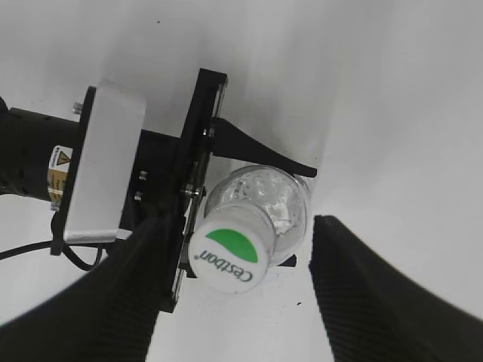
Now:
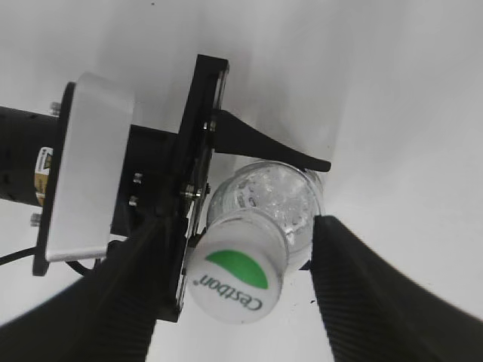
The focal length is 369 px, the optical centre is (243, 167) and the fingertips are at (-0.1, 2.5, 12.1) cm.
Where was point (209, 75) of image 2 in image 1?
[209, 87]
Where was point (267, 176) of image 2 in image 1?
[260, 179]
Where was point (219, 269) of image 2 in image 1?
[217, 245]
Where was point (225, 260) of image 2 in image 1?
[222, 238]
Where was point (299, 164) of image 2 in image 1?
[289, 170]
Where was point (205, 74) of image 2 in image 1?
[206, 86]
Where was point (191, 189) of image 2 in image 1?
[190, 188]
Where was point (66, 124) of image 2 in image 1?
[87, 121]
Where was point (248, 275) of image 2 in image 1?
[241, 251]
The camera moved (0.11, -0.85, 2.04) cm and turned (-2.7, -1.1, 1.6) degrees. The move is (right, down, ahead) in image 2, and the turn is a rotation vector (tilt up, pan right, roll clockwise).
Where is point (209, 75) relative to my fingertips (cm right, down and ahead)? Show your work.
In image 1: (209, 87)
Lens distortion: small
Without the rotation = (209, 87) rotated by (2.7, 1.1, -1.6) degrees = (213, 70)
Disparity in y = 70 - 75 = -5 px, too small to triangulate
Estimated depth ≈ 20.3 cm
Right of the camera = (x - centre x) * depth / focal length = (209 - 243) * 20.3 / 369 = -1.9 cm
Down from the camera = (y - centre y) * depth / focal length = (75 - 167) * 20.3 / 369 = -5.1 cm
From the fingertips = (right, down, depth) - fingertips = (-1.9, -5.1, 20.3) - (-0.1, 2.5, 12.1) = (-1.8, -7.6, 8.2) cm
If I closed now, would that point be between the fingertips? no
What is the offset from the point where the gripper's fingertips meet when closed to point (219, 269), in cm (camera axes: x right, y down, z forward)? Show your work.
In image 1: (217, 245)
Lens distortion: small
Without the rotation = (217, 245) rotated by (2.7, 1.1, -1.6) degrees = (226, 228)
Disparity in y = 228 - 269 = -41 px
Pixels from centre = 228 - 167 = 61 px
Depth = (focal length * move down - pixels from centre * move ahead) / disparity = (369 * (-0.85) - 61 * 2.04) / (-41) = (-313.65 - 124.44) / (-41) = -438.09 / (-41) = 10.7 cm
Right of the camera = (x - centre x) * depth / focal length = (219 - 243) * 10.7 / 369 = -0.7 cm
Down from the camera = (y - centre y) * depth / focal length = (269 - 167) * 10.7 / 369 = 3.0 cm
From the fingertips = (right, down, depth) - fingertips = (-0.7, 3.0, 10.7) - (-0.1, 2.5, 12.1) = (-0.6, 0.5, -1.4) cm
If I closed now, would that point be between the fingertips? yes
